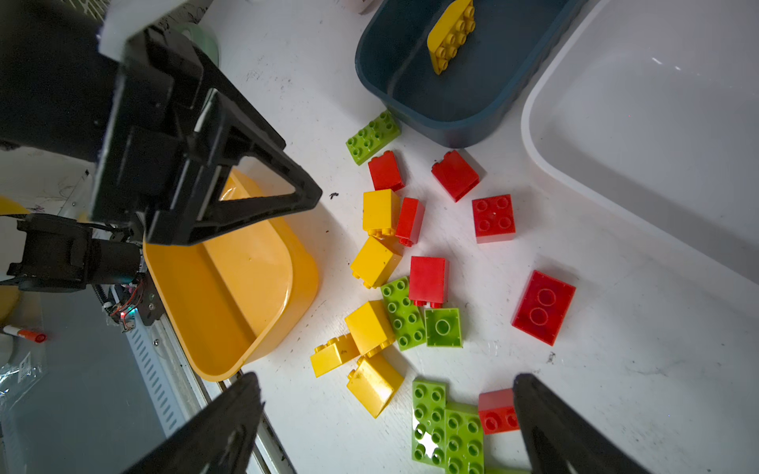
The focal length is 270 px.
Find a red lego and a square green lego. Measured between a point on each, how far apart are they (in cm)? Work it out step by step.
Red lego: pixel (539, 318), depth ≈ 22.1 cm
Square green lego: pixel (404, 315), depth ≈ 27.0 cm
Difference across the image ≈ 10.8 cm
Depth difference = 27.0 - 22.1 = 4.9 cm
Straight-line distance = sqrt(difference across the image^2 + depth difference^2) = sqrt(10.8^2 + 4.9^2) = 11.9 cm
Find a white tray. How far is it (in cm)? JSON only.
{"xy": [641, 112], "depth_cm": 23.2}
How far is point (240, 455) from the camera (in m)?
0.084
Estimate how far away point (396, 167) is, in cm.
29.5
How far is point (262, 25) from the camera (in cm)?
43.5
